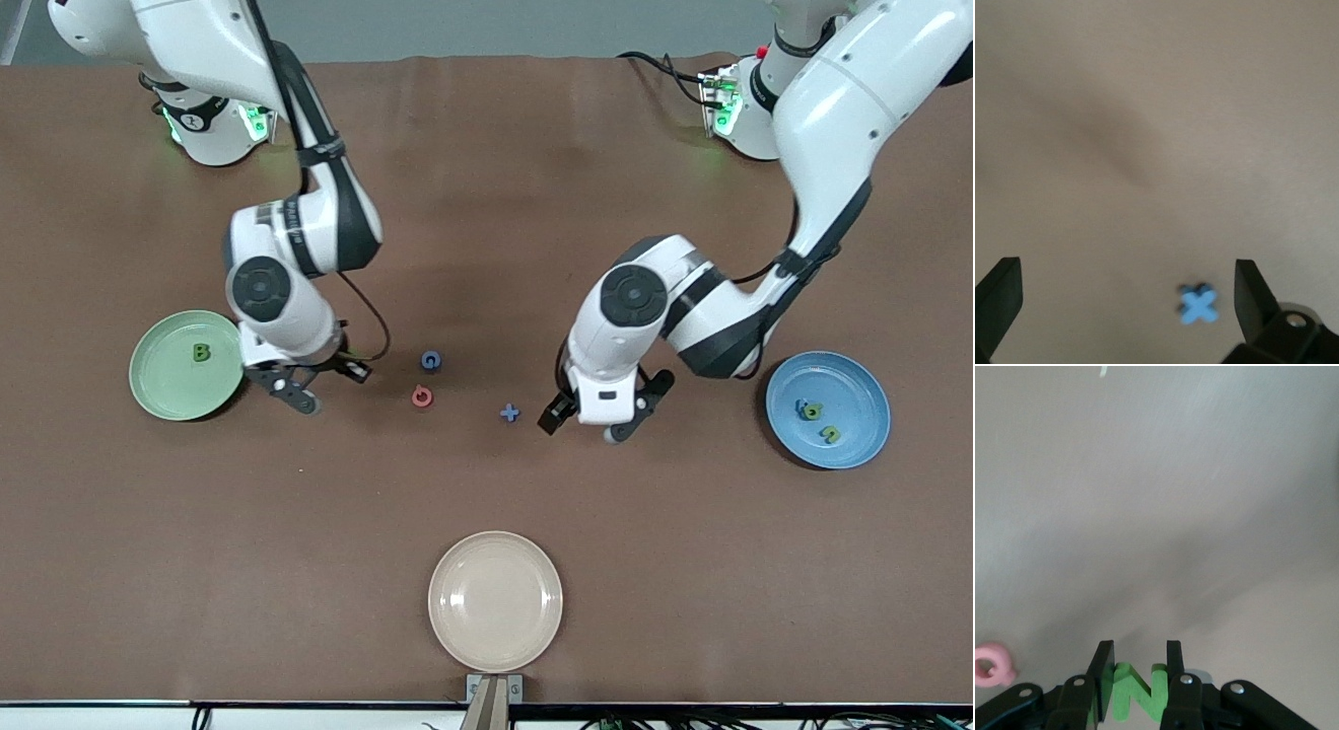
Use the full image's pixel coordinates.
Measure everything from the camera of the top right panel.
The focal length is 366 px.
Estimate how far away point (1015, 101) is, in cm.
21.9
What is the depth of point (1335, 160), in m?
0.239
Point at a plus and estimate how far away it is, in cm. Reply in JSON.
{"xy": [1200, 304], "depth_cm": 24.5}
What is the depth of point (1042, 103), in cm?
22.0
